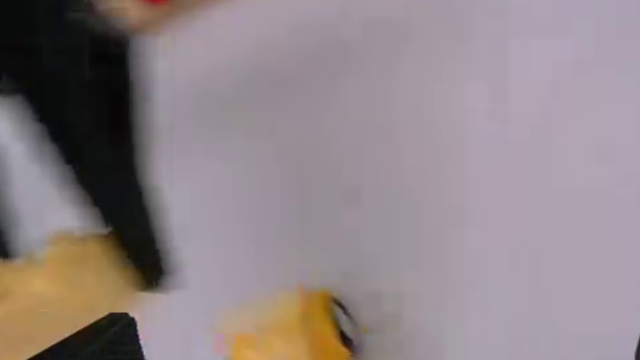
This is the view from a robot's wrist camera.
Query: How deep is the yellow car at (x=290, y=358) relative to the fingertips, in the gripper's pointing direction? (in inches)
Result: Along where the gripper points, the separation between its tips and the yellow car at (x=290, y=358) is 4.0 inches.
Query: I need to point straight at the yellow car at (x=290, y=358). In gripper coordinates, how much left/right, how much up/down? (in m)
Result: In the tool frame, pointing the fingers straight at the yellow car at (x=290, y=358) calls for a shift of 0.044 metres left and 0.118 metres down.
